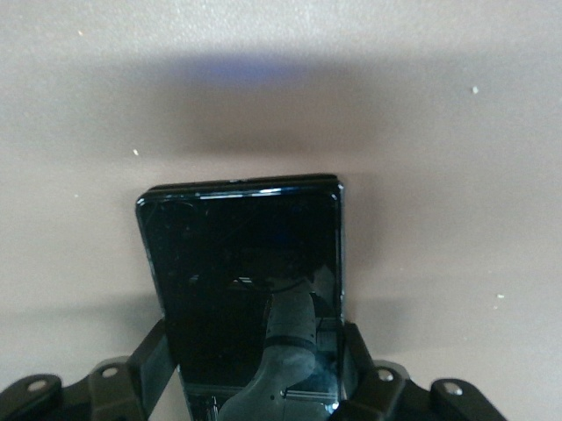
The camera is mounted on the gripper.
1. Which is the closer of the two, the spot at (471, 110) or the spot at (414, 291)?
spot at (471, 110)
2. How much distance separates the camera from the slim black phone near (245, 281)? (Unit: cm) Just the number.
12.8
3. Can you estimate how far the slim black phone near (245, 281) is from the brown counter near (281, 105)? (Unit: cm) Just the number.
6.5
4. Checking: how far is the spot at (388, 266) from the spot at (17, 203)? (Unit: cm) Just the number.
14.4
